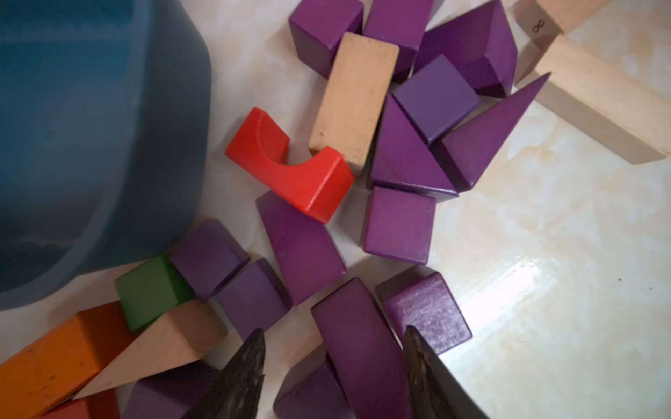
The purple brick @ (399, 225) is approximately 3.0 cm in width.
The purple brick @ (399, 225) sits 10.7 cm from the camera.
